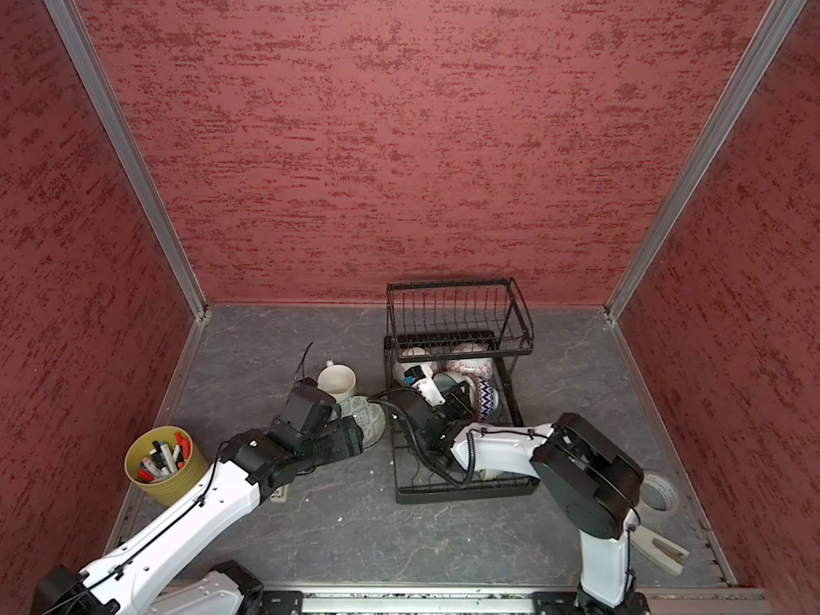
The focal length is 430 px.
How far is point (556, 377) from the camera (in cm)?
109.3
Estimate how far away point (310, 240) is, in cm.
109.5
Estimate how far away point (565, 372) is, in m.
1.100
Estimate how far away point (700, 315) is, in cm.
94.4
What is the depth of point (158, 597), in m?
0.533
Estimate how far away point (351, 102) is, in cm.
84.2
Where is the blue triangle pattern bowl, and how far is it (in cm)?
(477, 368), 102.6 cm
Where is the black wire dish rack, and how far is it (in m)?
(448, 319), 0.940 m
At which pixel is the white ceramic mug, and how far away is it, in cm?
(338, 380), 99.9 cm
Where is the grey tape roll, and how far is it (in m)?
(653, 490), 0.903 m
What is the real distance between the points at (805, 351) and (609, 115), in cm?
55.0
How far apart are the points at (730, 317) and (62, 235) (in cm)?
125.0
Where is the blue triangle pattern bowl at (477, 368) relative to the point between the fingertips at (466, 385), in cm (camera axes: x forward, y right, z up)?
10.0, 4.5, 3.1
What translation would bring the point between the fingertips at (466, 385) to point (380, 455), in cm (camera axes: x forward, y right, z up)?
2.8, -18.3, -15.5
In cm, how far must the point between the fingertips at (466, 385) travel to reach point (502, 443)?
32.1
